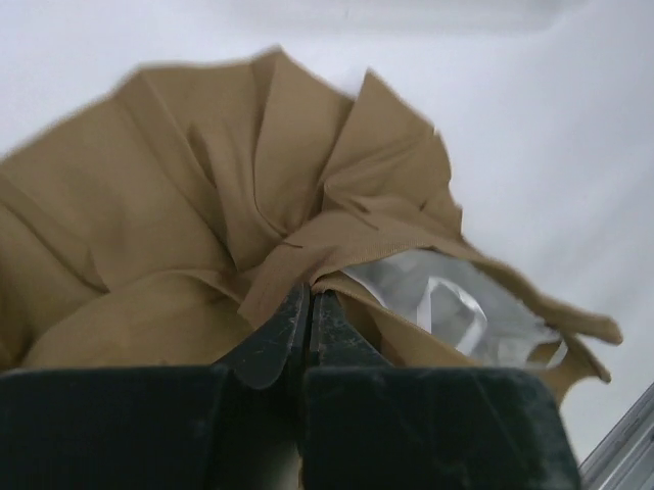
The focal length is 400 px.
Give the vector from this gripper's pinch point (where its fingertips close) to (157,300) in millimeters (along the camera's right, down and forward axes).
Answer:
(-91, 12, 74)

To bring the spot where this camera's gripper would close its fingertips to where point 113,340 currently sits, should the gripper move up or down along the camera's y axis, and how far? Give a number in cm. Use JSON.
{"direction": "down", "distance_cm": 3.3}

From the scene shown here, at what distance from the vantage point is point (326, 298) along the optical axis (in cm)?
12.7

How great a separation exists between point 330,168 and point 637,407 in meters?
0.458

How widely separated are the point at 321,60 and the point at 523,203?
0.757ft

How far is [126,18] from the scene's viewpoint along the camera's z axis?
254mm

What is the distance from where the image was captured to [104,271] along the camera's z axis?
0.224 meters

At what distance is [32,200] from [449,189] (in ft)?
0.947

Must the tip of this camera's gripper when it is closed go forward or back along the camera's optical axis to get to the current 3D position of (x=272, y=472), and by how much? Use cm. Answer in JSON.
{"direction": "back", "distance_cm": 8.3}

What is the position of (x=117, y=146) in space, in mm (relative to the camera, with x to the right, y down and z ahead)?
(-123, -61, 230)

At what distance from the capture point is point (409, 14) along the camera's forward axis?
332 mm

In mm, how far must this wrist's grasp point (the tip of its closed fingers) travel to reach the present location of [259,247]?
102

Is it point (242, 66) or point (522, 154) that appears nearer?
point (242, 66)

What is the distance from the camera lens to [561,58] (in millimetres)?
398

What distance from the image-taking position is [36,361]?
0.213 meters

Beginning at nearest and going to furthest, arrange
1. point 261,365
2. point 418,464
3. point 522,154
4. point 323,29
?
point 418,464 → point 261,365 → point 323,29 → point 522,154

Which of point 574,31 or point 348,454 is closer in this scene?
point 348,454

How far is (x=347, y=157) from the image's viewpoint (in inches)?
10.71

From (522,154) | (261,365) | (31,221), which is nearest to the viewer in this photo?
(261,365)

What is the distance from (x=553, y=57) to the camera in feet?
1.293

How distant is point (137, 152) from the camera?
0.763 feet

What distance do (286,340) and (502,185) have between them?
1.108 ft

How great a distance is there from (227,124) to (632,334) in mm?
482

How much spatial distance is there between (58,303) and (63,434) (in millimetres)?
231

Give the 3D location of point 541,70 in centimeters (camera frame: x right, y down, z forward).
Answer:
(20.7, -17.7, 38.9)

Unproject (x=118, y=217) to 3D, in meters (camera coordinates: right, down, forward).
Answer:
(-0.121, -0.019, 0.228)
